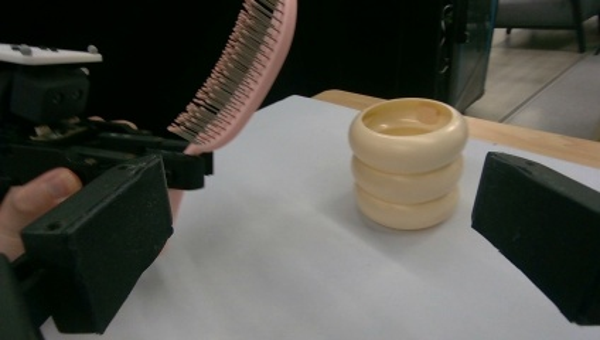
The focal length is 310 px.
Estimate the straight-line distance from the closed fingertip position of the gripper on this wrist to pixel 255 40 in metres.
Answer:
0.122

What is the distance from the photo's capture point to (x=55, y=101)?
21.1cm

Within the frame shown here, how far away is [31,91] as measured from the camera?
0.641ft

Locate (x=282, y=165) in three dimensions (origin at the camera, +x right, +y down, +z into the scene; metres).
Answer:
(-0.024, -0.006, 0.430)

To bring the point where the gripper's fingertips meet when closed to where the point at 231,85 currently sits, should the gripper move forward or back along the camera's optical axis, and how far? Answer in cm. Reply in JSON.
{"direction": "forward", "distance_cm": 8.2}

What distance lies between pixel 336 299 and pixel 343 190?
0.141 m

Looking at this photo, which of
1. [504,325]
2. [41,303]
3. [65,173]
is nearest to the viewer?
[41,303]

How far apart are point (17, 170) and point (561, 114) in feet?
7.768

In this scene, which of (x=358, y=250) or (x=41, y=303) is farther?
(x=358, y=250)

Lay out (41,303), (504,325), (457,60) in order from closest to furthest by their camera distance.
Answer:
(41,303) → (504,325) → (457,60)

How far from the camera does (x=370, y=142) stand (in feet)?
0.849

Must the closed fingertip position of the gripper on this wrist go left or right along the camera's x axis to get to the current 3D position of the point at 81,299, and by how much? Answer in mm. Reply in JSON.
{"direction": "left", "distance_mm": 50}

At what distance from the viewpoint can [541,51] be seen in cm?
273.8

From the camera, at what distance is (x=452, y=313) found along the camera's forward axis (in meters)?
0.221

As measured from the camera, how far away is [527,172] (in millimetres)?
76

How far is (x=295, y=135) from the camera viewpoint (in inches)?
19.63

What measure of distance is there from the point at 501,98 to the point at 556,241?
2.475m

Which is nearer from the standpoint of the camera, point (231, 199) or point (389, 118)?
point (389, 118)

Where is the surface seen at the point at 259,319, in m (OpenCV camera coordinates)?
(-0.032, 0.118, 0.242)

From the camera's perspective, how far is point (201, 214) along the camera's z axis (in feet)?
1.198

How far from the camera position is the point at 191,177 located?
207 mm

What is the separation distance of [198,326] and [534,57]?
339.7cm

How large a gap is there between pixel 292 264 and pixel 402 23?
4.385 feet

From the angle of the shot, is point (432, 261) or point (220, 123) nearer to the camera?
point (220, 123)

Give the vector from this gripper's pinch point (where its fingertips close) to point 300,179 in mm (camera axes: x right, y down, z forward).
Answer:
(-7, 6, 282)

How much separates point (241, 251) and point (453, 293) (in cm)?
19.0

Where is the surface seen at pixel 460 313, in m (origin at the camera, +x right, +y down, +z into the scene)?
(0.116, 0.104, 0.220)
